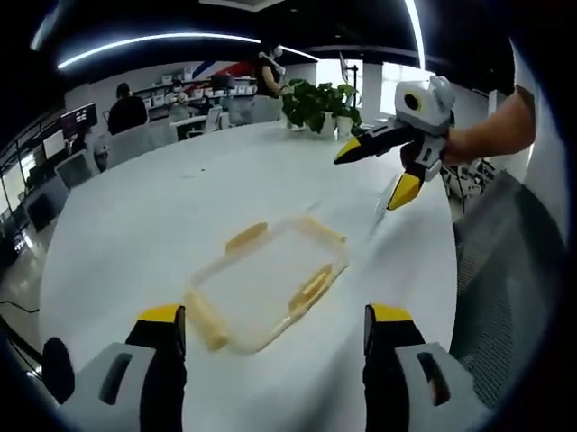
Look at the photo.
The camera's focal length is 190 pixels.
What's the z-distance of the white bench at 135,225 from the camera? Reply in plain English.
It's 27.5 cm away.
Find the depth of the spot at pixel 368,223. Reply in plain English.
The spot at pixel 368,223 sits about 28.4 cm away.
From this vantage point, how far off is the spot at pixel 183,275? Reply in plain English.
The depth is 19.8 cm.
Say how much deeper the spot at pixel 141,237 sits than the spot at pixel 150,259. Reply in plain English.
3.7 cm.
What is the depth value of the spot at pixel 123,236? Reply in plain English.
The spot at pixel 123,236 sits about 25.0 cm away.
